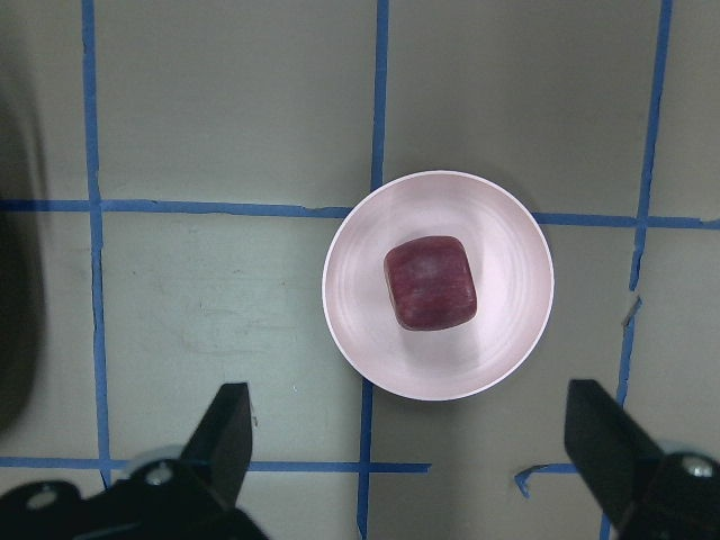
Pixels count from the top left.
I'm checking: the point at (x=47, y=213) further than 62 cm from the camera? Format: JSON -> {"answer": false}
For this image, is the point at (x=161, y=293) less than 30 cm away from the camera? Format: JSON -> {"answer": false}
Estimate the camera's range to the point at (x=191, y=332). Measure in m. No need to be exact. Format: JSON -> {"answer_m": 0.46}
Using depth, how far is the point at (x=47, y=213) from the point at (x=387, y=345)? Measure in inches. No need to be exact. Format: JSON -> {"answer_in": 12}
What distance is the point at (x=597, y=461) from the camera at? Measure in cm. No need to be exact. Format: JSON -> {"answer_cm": 12}
